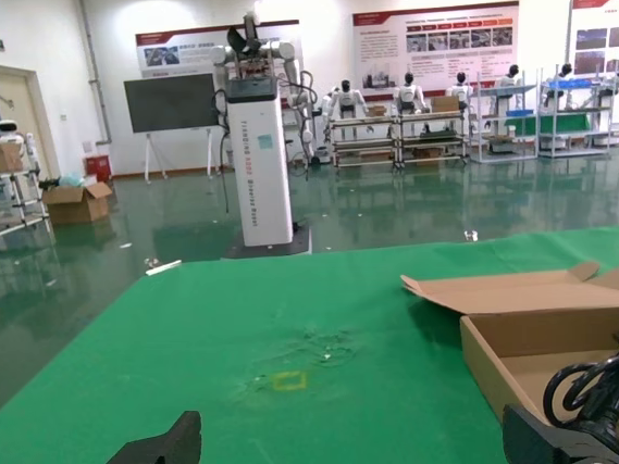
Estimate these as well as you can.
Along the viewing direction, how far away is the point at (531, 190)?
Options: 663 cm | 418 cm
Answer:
418 cm
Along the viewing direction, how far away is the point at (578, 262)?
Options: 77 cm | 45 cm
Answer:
77 cm
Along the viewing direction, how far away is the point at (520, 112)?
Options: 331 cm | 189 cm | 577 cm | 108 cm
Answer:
577 cm
